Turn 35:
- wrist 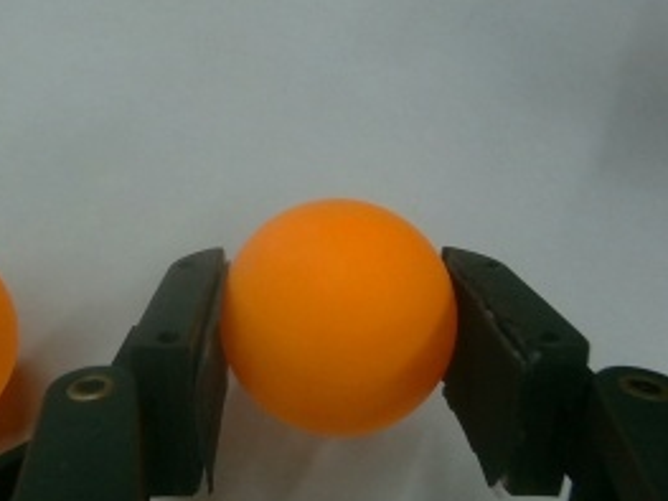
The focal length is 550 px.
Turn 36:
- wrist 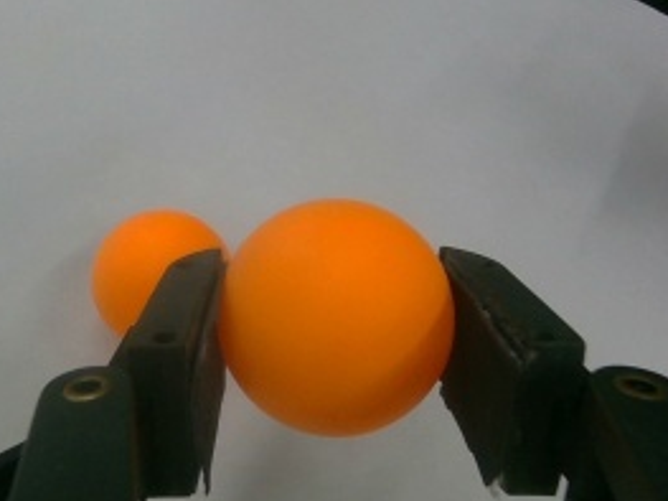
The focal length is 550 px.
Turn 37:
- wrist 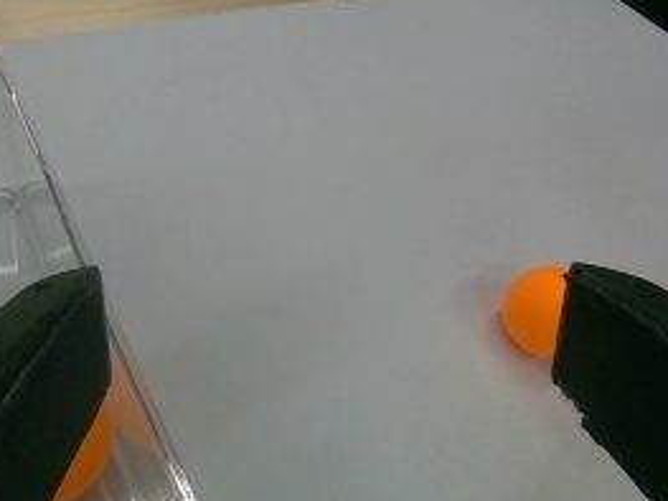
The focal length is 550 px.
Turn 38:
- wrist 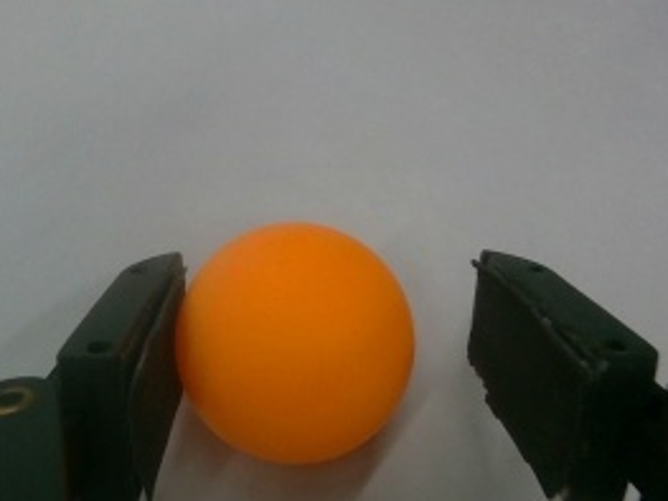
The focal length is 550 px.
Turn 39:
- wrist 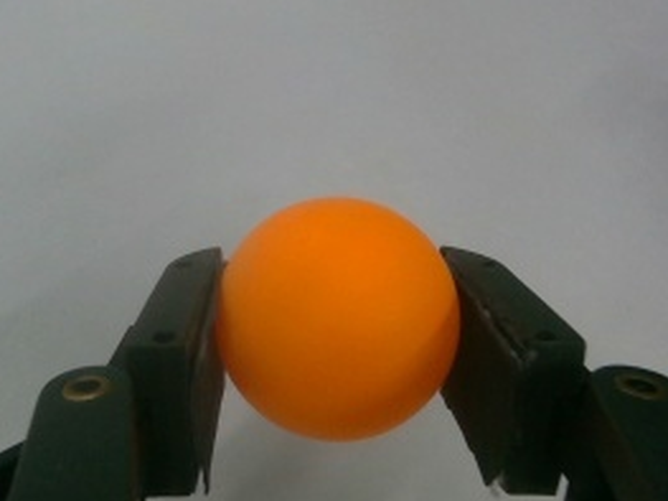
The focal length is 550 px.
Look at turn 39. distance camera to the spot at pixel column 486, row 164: 23.0 cm
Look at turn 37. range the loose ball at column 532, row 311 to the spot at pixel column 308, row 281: 9.6 cm
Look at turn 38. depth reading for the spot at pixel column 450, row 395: 11.7 cm
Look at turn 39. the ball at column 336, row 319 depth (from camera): 6.9 cm
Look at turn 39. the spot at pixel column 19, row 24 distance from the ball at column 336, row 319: 20.1 cm
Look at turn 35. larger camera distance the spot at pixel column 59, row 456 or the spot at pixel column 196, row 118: the spot at pixel column 196, row 118
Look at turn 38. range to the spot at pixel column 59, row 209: 12.1 cm
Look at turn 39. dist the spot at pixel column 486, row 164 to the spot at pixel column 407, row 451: 12.4 cm
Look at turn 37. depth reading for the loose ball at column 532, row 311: 23.9 cm
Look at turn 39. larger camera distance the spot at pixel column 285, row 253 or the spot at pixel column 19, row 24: the spot at pixel column 19, row 24
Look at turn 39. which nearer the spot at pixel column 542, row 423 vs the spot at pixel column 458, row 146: the spot at pixel column 542, row 423
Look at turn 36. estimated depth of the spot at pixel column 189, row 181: 20.4 cm
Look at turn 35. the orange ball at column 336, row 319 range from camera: 6.8 cm
